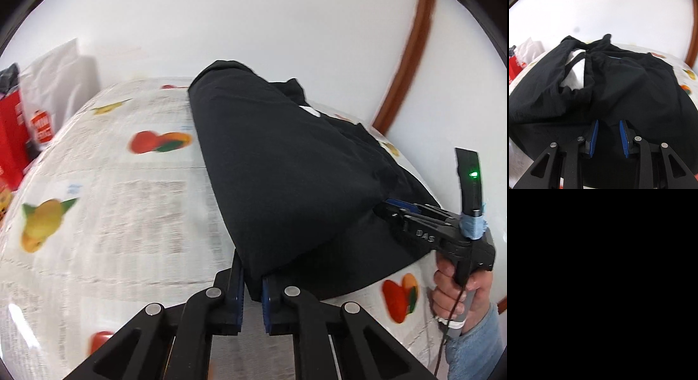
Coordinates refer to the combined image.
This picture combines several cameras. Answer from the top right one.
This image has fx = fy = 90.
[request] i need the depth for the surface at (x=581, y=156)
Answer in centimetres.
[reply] about 6.0 cm
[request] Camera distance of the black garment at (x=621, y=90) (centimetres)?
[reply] about 14.1 cm
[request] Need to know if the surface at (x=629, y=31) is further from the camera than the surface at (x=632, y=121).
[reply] yep
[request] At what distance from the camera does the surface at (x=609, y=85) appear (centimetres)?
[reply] about 15.1 cm
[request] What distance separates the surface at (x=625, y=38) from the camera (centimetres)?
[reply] about 40.2 cm
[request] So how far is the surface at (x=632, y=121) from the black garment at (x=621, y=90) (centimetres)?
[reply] about 5.2 cm
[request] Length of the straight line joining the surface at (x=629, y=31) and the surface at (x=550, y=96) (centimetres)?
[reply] about 47.1 cm
